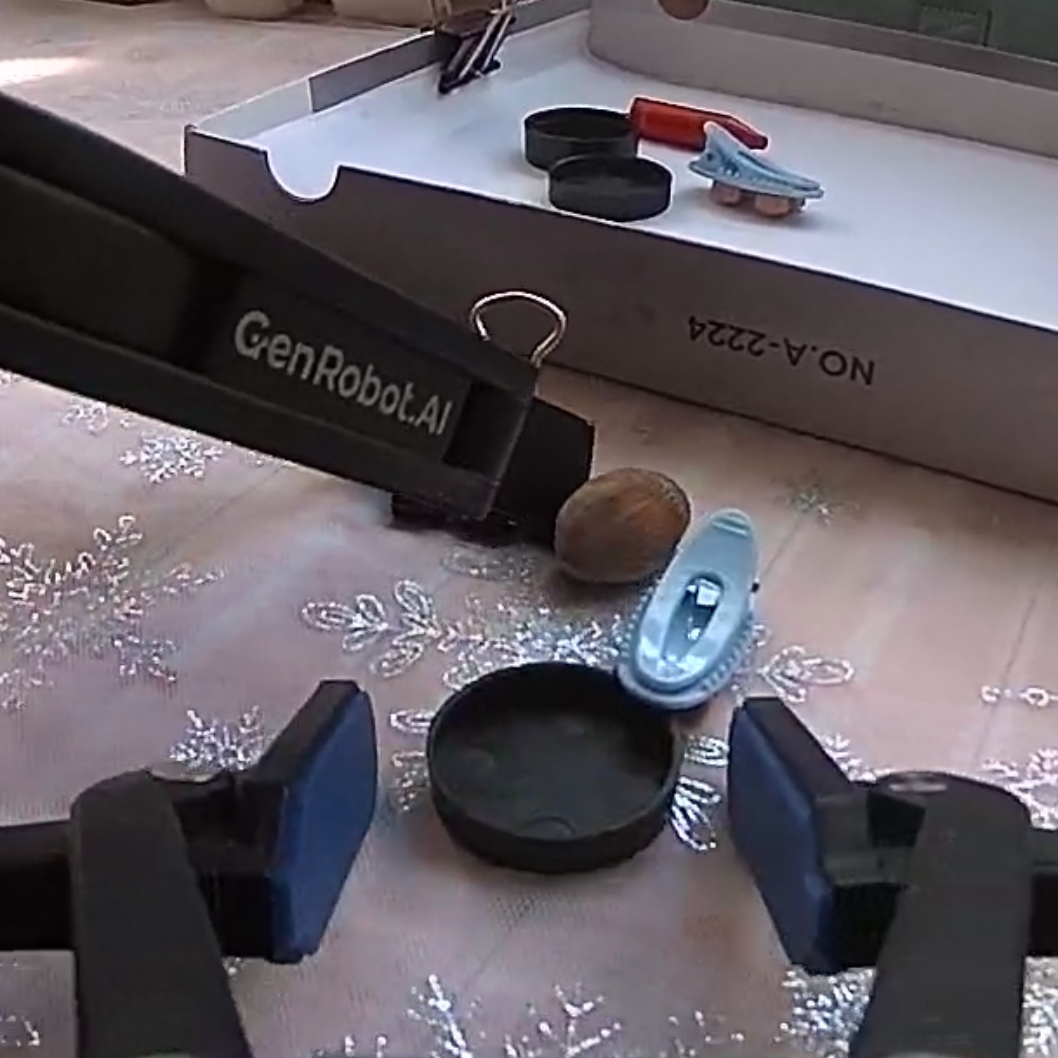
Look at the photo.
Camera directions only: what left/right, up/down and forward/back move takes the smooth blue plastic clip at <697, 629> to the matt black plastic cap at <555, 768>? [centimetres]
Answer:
Left by 2.0 cm; down by 1.6 cm; back by 1.5 cm
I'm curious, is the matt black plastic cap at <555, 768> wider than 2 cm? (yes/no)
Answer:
Yes
